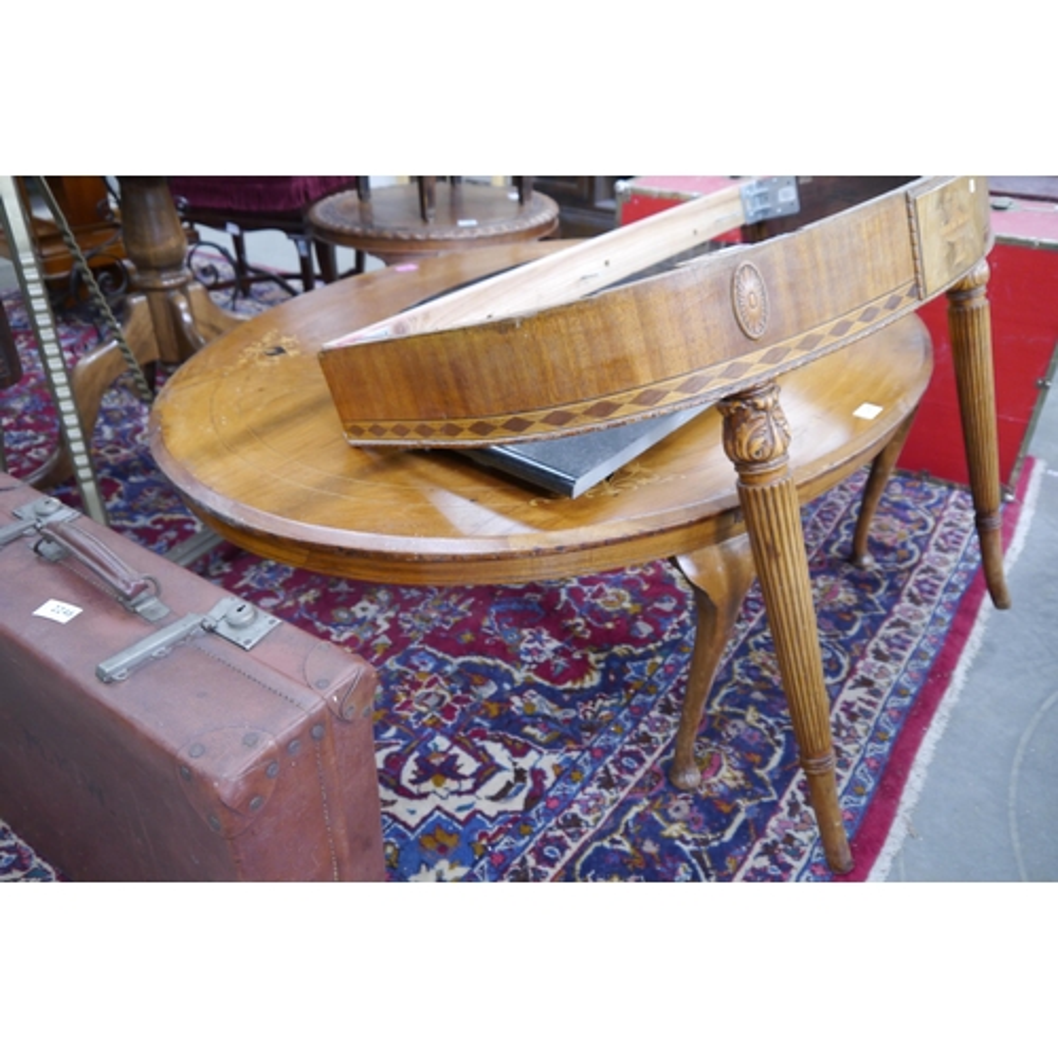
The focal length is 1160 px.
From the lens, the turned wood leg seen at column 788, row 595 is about 1.3 m away.
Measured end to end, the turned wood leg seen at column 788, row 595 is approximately 0.5 m.
